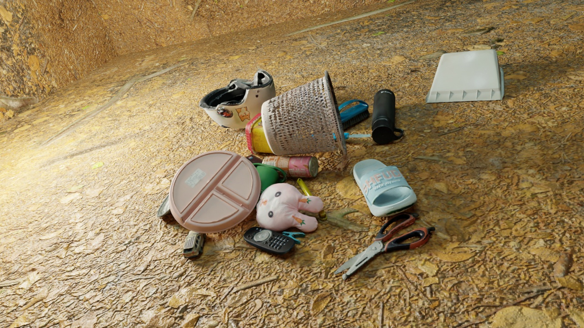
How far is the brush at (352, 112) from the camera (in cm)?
130.8
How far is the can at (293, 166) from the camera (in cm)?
112.8
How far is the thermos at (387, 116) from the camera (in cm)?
124.3
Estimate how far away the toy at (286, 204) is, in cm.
95.7
